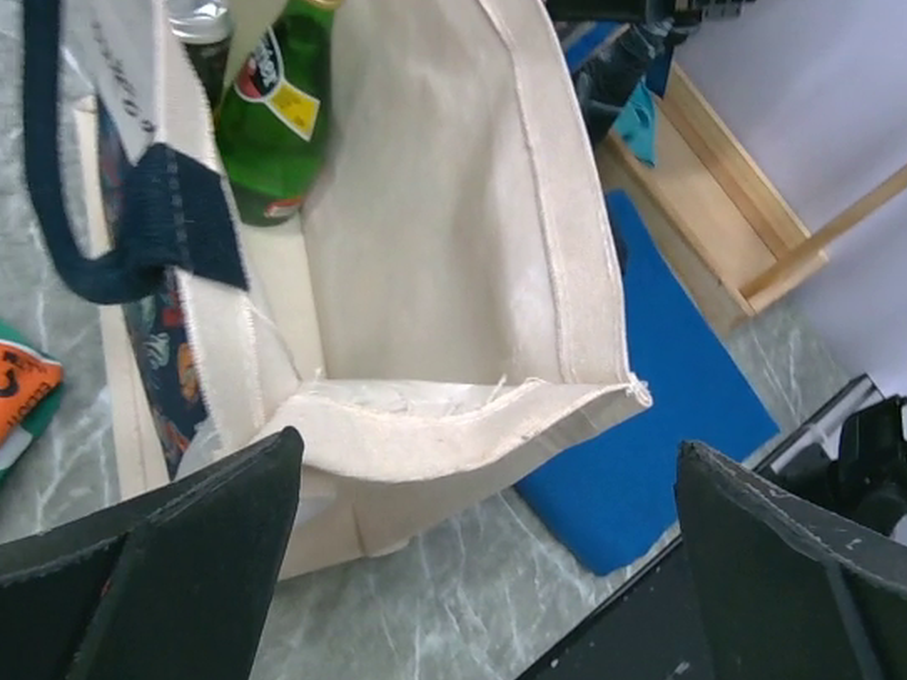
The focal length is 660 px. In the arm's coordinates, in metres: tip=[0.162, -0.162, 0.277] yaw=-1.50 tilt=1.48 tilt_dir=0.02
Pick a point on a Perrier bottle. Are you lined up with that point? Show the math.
Perrier bottle: at (274, 109)
Spot straight below the gripper: (250, 645)
Gap right in the picture ≈ -0.070 m (measured parallel to the ground, though from here the point appears right of the landing spot)
Gap up in the picture ≈ 0.270 m
Picture right, in the arm's axes = (cos(yaw), sin(yaw)) = (cos(-1.50), sin(-1.50)) = (0.071, -0.997)
Picture up, in the arm's axes = (-sin(yaw), cos(yaw)) = (0.997, 0.071)
Move = gap right × picture right + gap up × picture up = -0.070 × (0.071, -0.997) + 0.270 × (0.997, 0.071) = (0.264, 0.089) m
Goal = tip + move = (0.162, -0.162) + (0.264, 0.089) = (0.426, -0.073) m
Distance to move = √(0.264² + 0.089²) = 0.279 m
Lined up (within 0.02 m)? 0.279 ≥ 0.02, so no
